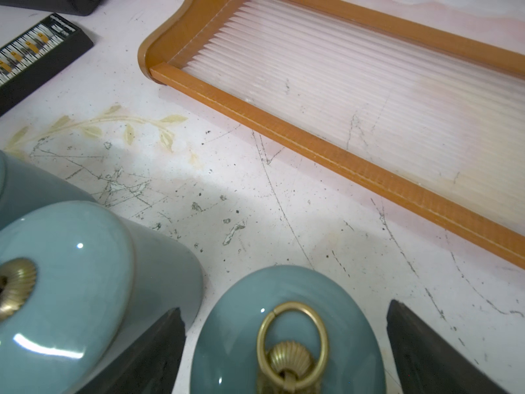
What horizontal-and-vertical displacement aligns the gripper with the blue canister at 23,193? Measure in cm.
The lateral and vertical move bringing the gripper in line with the blue canister at 23,193 is 15.8 cm left and 2.8 cm up.
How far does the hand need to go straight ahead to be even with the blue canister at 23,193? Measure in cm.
Along the tool axis, the blue canister at 23,193 sits beyond the tool tip by 5.5 cm.
